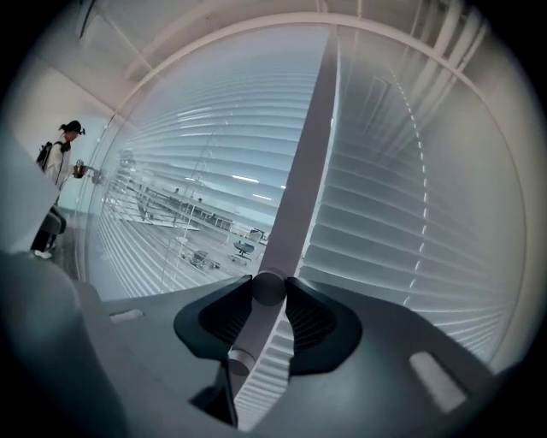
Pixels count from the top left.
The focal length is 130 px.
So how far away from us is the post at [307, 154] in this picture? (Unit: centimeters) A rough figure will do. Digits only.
11

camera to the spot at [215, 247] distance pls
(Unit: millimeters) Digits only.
172

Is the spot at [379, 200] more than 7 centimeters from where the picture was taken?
Yes.

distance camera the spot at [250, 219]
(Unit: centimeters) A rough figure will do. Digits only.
17

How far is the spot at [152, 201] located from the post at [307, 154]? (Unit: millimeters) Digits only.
334

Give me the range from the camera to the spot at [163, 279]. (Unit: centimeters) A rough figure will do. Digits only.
19

